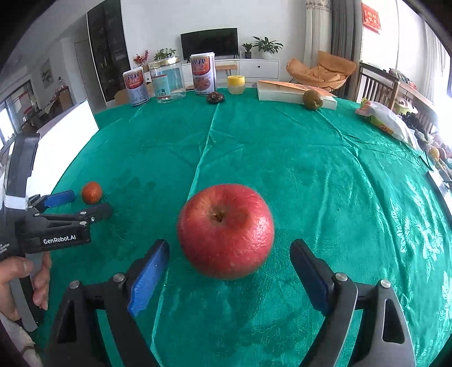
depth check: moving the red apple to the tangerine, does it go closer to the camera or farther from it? Farther.
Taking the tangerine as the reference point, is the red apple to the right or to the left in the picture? Right.
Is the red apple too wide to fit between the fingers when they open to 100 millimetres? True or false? False.
